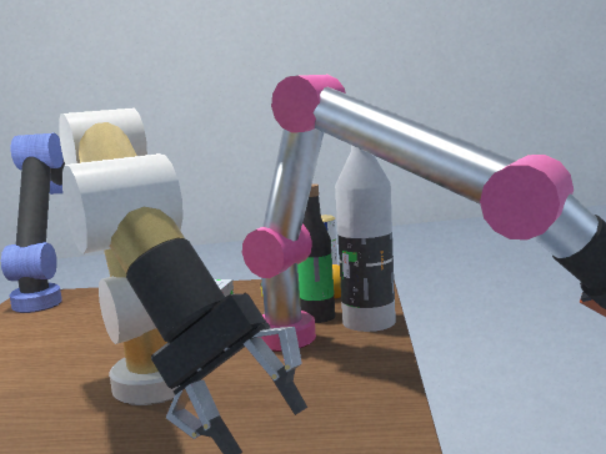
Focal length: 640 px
Now find how far the bottle located at (316, 266) is from pixel (75, 134).
Answer:
43 centimeters
Tell me the distance from the viewpoint to the bottle located at (316, 266).
Answer:
105 centimeters
Estimate the distance between the camera and pixel (587, 319).
Answer:
268 centimeters
How far does the camera sit from pixel (75, 134)?
Answer:
82 centimeters
Let me know the depth of pixel (567, 318).
Answer:
271 centimeters
How far do you reckon pixel (334, 268) is from pixel (587, 319)?
Answer:
192 centimeters
What is the distance between pixel (567, 318) and pixel (45, 211), measured point to point?
Answer:
222 centimeters
What depth would a depth sensor at the camera report for pixel (334, 268)?
Answer:
117 centimeters
